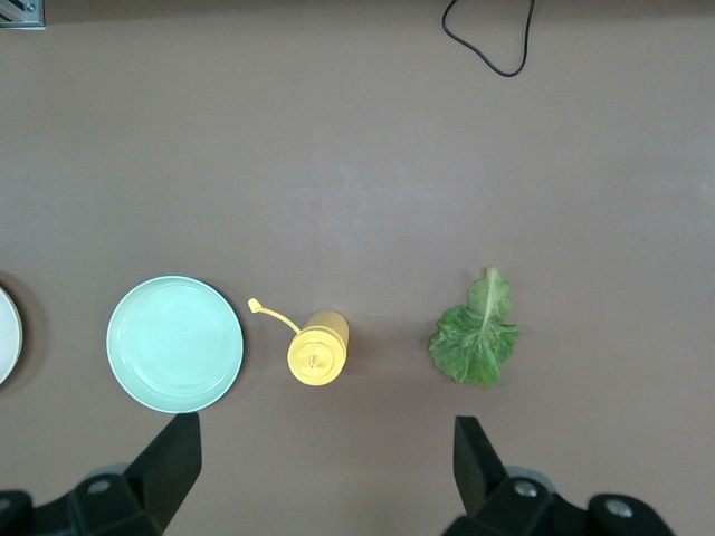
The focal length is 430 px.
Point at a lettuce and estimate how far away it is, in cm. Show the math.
Pixel: (476, 335)
Endpoints: (453, 378), (505, 278)
Size in pixels = sqrt((505 - 453)^2 + (378 - 278)^2) = 113 px
Real size ≈ 16.0 cm
Distance = focal length * real size / size in pixels = 430 * 16.0 / 113 = 60.9 cm
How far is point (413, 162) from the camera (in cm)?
61.9
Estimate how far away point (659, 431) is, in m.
0.625
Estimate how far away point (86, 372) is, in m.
0.646
